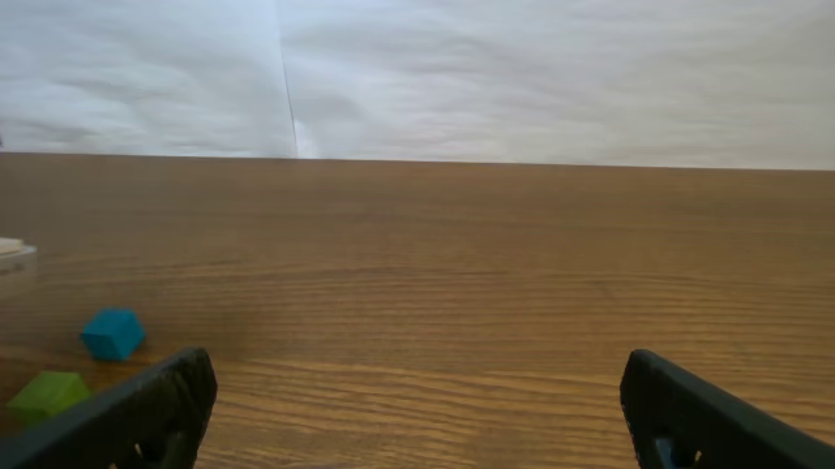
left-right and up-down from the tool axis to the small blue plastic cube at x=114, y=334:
left: 22.5 centimeters and down: 13.6 centimeters
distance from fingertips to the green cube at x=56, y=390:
28.5 centimeters
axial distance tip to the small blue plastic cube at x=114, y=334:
16.4 centimeters
